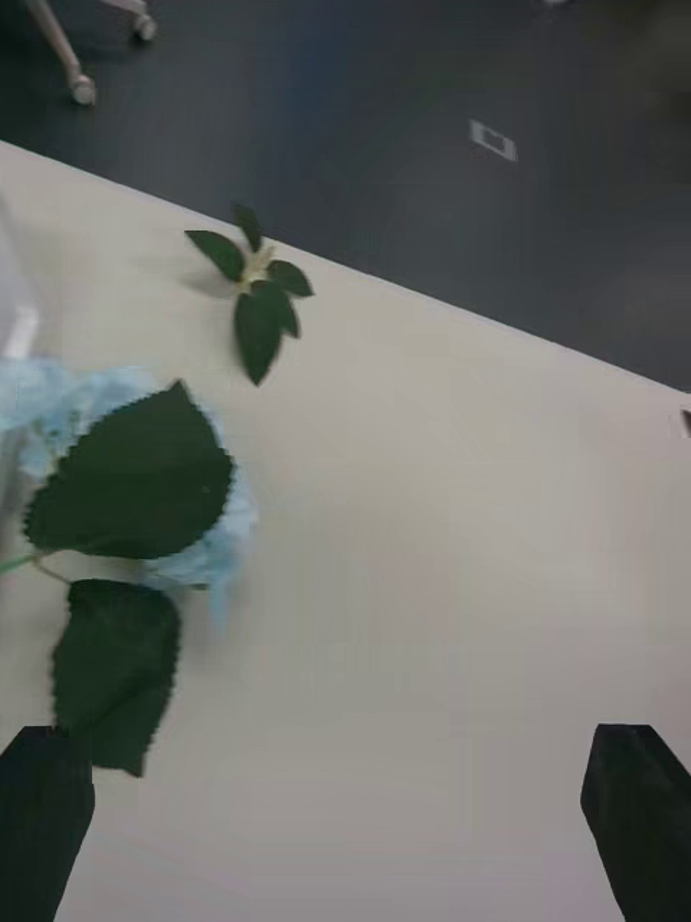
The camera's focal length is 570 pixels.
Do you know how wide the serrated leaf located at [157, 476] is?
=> 8.9 centimeters
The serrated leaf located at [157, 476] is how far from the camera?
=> 24.5 centimeters
